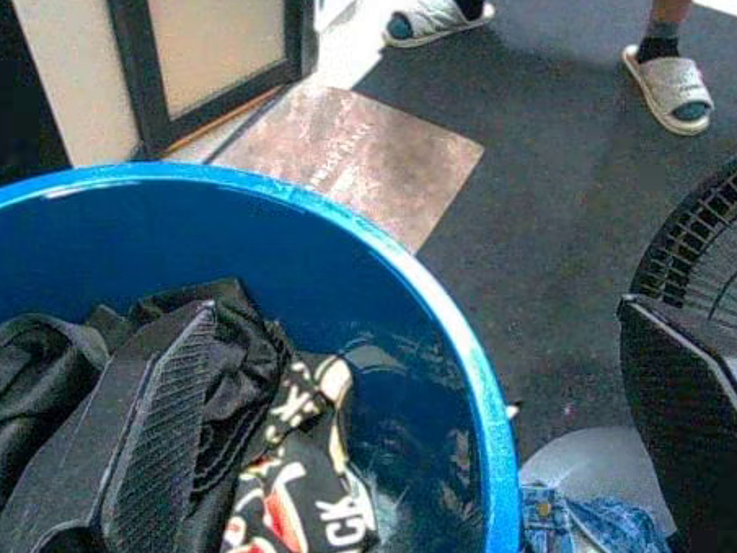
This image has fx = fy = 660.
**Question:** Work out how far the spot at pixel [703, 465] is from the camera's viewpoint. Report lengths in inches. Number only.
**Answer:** 3.3

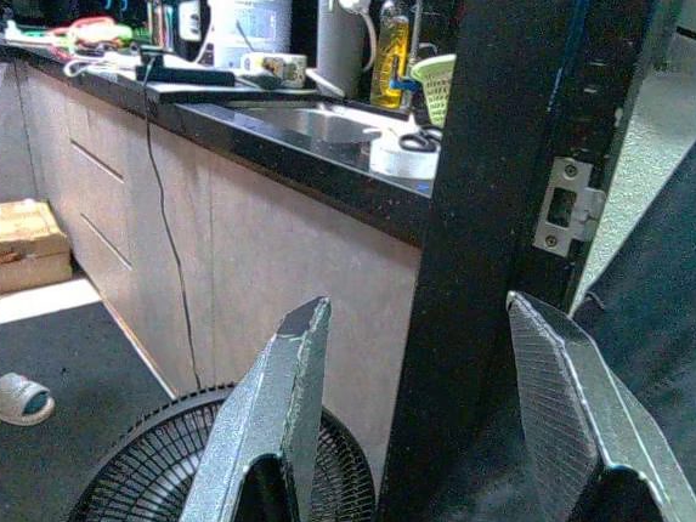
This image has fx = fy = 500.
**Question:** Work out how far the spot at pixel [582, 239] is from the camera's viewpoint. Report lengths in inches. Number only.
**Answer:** 13.1

